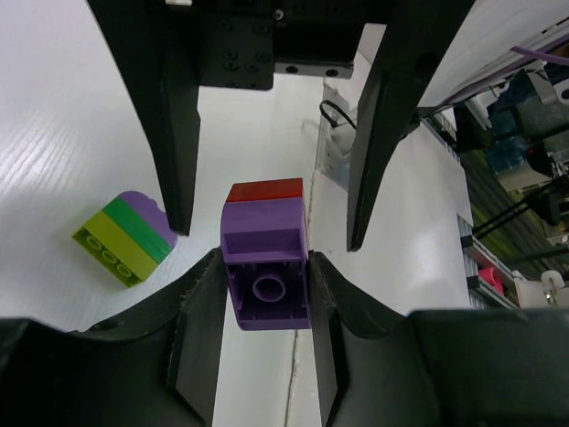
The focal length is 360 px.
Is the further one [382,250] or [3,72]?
[382,250]

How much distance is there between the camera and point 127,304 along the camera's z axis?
0.30m

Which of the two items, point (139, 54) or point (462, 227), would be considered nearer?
point (139, 54)

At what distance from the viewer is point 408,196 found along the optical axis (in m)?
0.75

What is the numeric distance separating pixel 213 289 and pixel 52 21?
0.36 m

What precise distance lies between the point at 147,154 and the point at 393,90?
0.29 m

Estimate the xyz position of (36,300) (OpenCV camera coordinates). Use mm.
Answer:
(-180, 63, 257)

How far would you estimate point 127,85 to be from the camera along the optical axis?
5.00 inches

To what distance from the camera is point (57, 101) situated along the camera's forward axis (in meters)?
0.31

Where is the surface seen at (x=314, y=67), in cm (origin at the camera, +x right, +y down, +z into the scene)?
(1.4, -7.1, 17.4)

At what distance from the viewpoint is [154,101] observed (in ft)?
0.42

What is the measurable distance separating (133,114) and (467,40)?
37.1cm

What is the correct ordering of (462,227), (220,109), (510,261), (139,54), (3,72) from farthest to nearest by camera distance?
(510,261)
(462,227)
(220,109)
(3,72)
(139,54)

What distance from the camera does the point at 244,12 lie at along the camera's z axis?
13.9 cm

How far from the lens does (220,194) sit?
405 mm

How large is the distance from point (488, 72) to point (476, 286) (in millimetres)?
457

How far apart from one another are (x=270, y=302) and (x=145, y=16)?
114 millimetres

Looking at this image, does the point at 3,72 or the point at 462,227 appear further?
the point at 462,227

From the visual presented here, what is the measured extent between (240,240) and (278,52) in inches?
3.63

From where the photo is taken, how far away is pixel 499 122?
2.01 m

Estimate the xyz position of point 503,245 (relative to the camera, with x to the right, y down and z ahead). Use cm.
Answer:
(225.4, 32.9, 365.7)

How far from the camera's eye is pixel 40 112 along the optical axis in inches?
11.82

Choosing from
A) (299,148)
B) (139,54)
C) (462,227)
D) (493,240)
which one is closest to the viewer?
(139,54)
